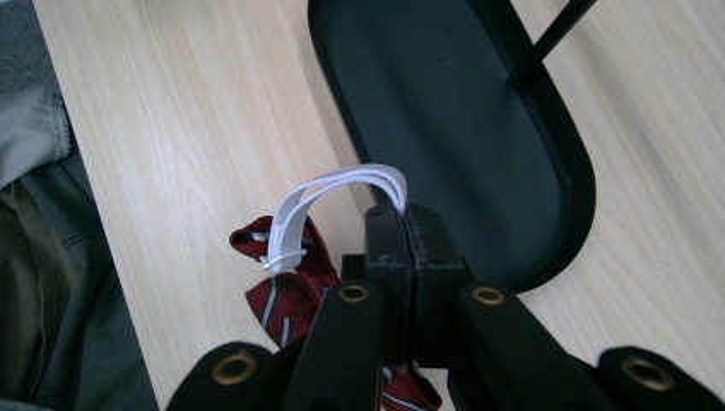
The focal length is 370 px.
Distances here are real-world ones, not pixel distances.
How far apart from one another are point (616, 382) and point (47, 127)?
464mm

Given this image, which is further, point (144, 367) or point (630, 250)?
point (144, 367)

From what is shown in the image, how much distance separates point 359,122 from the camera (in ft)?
0.958

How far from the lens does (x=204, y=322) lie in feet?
0.870

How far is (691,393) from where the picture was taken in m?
0.051

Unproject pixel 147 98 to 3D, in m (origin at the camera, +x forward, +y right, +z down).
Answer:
(0.294, -0.170, -0.086)

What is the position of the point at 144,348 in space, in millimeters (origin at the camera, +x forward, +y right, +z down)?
(261, -154, 101)

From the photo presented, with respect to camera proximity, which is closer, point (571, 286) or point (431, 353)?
point (431, 353)

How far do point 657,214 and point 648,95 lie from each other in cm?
10.0

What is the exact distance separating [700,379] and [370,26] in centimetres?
36.5

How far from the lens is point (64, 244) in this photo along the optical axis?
0.345m

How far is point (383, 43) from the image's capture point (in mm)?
303

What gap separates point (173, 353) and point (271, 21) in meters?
0.269

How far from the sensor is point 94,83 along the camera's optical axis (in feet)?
0.969

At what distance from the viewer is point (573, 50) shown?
12.18 inches

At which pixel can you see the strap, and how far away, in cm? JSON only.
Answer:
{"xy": [286, 233], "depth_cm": 16.4}

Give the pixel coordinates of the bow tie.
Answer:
(282, 297)

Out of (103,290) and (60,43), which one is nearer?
(60,43)

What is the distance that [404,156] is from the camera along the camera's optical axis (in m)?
0.287
